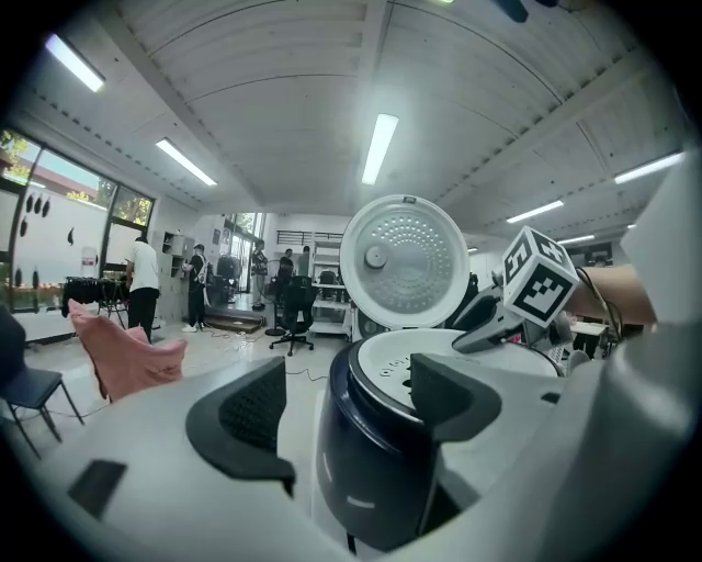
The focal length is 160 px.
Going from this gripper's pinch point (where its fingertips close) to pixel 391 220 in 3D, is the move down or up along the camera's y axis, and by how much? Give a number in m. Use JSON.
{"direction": "up", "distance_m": 0.168}

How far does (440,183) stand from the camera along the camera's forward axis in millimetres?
2537

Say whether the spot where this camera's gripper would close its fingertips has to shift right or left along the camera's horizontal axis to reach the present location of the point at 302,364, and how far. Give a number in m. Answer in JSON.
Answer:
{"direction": "left", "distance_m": 0.635}

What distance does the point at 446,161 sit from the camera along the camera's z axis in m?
1.961

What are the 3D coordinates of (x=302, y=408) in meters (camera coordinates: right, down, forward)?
(-0.431, 1.170, 1.217)

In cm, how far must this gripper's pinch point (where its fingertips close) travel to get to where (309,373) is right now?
205.5

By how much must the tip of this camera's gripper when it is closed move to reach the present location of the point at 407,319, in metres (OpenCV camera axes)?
(0.098, 0.026, 0.184)

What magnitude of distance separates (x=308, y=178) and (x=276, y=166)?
585 millimetres

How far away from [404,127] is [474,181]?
5.089 feet

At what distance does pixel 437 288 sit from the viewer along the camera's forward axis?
1.017 ft

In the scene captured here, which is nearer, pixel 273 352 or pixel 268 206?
pixel 273 352

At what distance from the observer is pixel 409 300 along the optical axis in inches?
12.02

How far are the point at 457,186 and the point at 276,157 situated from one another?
121.78 inches

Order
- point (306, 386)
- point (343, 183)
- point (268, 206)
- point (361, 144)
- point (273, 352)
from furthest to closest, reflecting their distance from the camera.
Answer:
point (268, 206)
point (343, 183)
point (273, 352)
point (361, 144)
point (306, 386)

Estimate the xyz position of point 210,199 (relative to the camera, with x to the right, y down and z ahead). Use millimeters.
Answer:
(-3266, -1823, 2953)

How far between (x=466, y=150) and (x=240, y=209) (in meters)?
4.538

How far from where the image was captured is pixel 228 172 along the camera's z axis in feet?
6.705

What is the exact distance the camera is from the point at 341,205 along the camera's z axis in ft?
11.814

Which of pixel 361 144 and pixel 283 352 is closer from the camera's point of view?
pixel 361 144

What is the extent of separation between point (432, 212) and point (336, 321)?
3422mm

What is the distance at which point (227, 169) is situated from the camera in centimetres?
198.2

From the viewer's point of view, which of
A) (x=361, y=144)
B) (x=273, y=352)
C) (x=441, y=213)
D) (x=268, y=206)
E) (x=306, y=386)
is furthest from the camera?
(x=268, y=206)

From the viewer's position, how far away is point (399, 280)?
30.8 cm

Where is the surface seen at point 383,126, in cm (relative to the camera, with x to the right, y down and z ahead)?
(30.2, -139.6, 120.5)

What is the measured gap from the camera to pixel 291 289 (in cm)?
218.7

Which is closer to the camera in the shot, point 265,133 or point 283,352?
point 265,133

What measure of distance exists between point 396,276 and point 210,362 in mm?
2477
